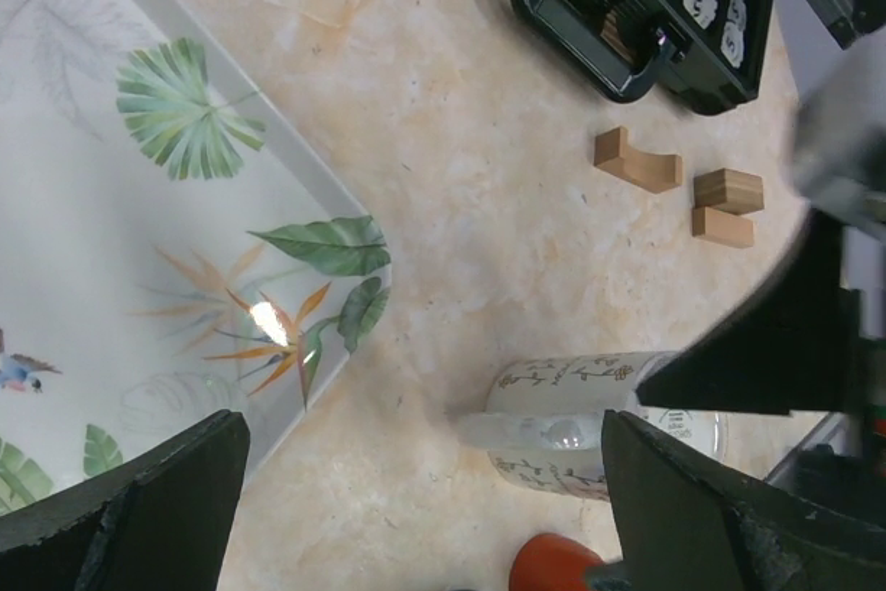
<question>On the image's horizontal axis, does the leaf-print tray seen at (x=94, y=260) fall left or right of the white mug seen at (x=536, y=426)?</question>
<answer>Left.</answer>
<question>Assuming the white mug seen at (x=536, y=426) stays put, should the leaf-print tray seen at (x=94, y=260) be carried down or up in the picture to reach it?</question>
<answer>Down.</answer>
